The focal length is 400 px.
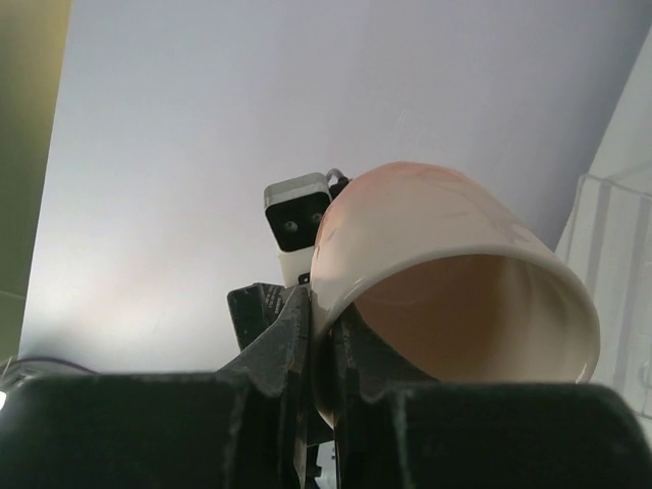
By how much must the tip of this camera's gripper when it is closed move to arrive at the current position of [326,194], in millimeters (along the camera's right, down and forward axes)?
(0, -48, 98)

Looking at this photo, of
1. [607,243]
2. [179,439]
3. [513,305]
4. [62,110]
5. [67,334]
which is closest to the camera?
[179,439]

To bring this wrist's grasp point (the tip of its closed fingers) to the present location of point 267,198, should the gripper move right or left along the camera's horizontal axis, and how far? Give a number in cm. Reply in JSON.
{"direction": "left", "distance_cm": 3.7}

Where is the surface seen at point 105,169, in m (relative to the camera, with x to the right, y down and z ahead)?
(-0.411, -0.137, 0.724)

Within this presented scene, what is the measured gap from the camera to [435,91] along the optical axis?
2.320 feet

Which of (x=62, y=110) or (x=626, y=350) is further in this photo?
(x=62, y=110)

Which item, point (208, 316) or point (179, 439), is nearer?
point (179, 439)

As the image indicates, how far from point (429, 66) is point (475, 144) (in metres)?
0.161

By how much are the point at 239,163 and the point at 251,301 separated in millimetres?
535

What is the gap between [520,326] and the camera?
0.478ft

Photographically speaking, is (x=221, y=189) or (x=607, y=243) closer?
(x=607, y=243)

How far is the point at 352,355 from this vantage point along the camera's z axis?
85 millimetres

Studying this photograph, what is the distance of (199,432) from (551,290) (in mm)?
128

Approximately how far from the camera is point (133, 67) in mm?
688

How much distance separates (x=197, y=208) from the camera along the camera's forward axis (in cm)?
74.3

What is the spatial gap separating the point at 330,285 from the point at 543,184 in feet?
2.485

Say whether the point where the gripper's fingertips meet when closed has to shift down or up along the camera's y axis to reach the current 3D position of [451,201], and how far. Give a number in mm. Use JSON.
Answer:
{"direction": "up", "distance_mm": 30}

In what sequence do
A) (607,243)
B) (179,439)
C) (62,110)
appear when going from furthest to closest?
1. (62,110)
2. (607,243)
3. (179,439)

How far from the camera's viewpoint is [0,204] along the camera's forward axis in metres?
0.820

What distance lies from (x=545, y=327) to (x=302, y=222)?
6.16 inches

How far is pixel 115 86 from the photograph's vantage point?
2.277 ft

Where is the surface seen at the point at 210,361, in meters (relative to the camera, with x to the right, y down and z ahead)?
(-0.242, 0.238, 0.808)

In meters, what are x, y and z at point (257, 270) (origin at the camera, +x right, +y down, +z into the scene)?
(-0.139, 0.050, 0.769)

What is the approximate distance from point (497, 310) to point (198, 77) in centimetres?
69.1

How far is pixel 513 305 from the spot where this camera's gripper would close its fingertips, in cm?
7.2

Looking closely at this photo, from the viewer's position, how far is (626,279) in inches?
18.94

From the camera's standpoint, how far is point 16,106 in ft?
2.555
